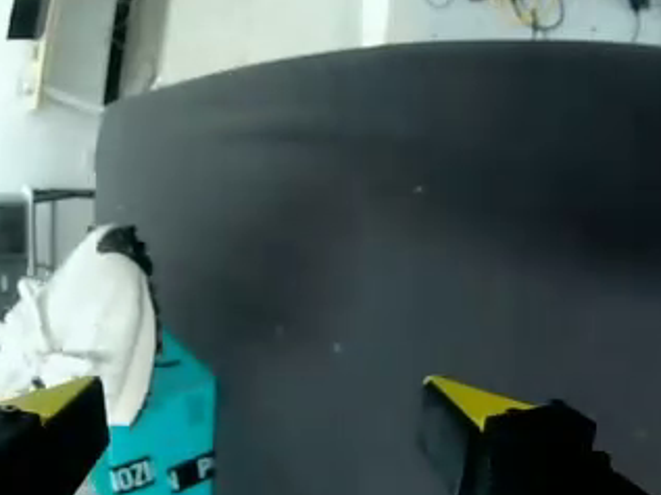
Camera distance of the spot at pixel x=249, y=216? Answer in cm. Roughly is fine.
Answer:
49 cm.
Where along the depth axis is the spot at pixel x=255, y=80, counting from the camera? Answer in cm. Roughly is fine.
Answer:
47 cm.
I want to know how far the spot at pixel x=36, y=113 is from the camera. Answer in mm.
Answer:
2469 mm.
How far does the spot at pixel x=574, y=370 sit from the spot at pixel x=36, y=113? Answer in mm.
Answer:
3276 mm.
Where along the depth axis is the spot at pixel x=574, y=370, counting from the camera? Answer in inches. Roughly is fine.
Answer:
10 in.
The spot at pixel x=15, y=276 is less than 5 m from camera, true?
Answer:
Yes.
